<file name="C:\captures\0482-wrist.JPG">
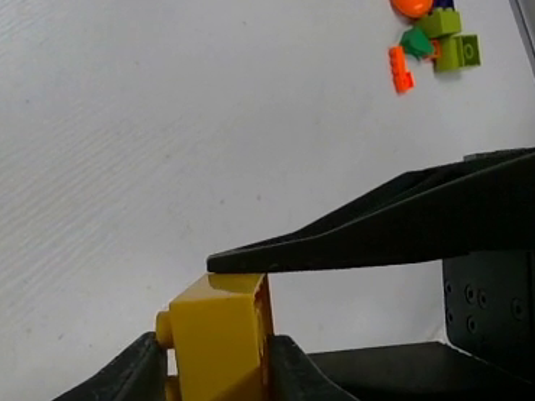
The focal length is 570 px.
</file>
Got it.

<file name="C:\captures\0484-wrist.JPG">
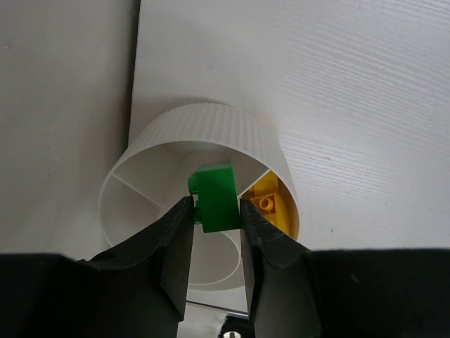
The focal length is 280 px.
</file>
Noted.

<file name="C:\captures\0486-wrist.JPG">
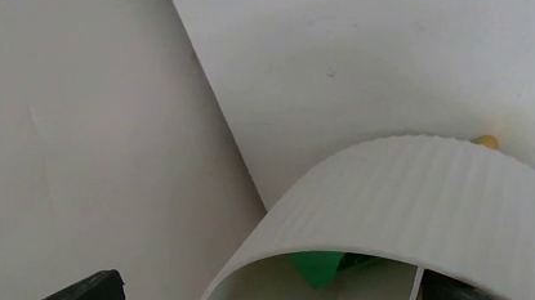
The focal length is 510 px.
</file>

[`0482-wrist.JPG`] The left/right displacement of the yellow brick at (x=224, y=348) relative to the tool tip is 0.3 centimetres to the right.
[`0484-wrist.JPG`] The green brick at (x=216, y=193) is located 1.1 centimetres from the end effector's fingertips.
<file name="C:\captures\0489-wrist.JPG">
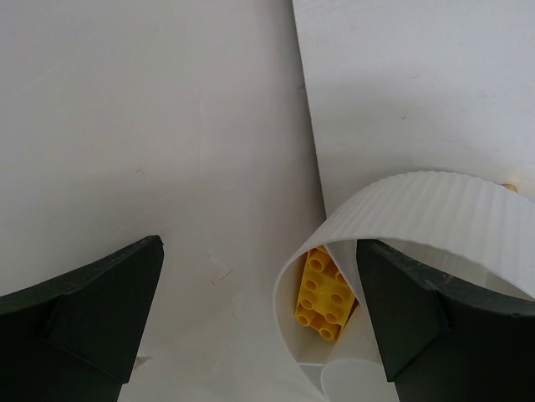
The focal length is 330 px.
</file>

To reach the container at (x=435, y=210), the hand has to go right.
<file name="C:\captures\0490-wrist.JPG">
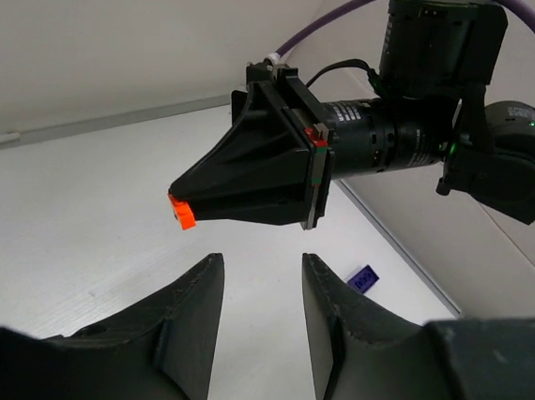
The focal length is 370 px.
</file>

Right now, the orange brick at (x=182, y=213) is 7.0 centimetres from the gripper tips.
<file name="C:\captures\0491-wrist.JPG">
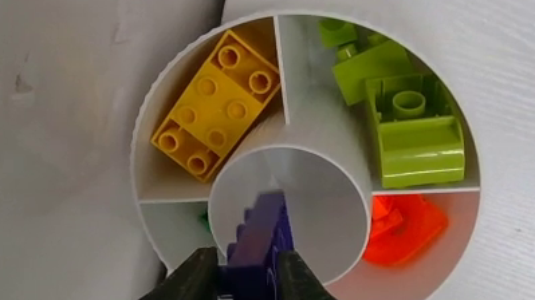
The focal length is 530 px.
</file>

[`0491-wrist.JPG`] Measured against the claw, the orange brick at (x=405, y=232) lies right.
